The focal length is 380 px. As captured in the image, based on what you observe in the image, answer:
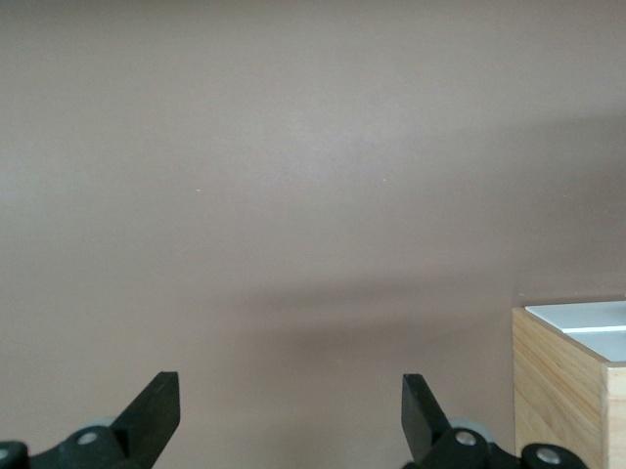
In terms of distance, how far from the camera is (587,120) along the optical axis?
529 mm

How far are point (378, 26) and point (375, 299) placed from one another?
15.35 inches

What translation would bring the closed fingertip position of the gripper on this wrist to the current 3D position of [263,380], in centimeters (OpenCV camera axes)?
(-7.2, 16.0, 42.8)

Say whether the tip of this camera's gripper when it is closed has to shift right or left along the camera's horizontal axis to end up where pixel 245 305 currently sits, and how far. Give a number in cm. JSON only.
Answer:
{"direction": "left", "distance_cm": 9.7}

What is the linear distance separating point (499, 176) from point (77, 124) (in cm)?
62.4

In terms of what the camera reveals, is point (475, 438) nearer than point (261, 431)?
Yes

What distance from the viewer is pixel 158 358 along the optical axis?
0.595 metres

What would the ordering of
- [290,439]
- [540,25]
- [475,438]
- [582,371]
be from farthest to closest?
1. [290,439]
2. [540,25]
3. [582,371]
4. [475,438]

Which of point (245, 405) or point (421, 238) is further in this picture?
point (245, 405)

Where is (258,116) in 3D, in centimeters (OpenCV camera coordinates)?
(-8.3, -17.6, 54.7)

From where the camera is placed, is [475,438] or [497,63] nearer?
[475,438]

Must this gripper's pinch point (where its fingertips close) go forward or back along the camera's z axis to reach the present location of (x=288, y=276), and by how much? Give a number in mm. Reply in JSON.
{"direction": "forward", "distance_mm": 407}

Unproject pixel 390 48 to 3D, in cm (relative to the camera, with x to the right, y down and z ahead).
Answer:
(10.4, -26.7, 52.7)

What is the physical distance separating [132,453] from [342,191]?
46.8cm

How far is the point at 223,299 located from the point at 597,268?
55.9cm

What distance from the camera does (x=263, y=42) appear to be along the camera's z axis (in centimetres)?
53.4

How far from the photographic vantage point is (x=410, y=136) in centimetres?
54.0

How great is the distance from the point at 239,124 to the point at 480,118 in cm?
34.5

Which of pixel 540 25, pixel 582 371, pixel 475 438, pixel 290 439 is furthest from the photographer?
pixel 290 439

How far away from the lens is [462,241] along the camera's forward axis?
0.556 m

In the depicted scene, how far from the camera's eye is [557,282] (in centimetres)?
55.9

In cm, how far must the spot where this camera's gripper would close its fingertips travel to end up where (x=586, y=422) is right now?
38.8

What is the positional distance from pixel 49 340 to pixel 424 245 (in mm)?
608

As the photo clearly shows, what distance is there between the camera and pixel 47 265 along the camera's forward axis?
0.587m

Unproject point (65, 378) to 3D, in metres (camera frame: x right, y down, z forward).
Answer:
(-0.406, 0.226, 0.607)

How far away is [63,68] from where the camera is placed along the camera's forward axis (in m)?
0.551

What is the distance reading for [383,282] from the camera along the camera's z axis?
56.7cm
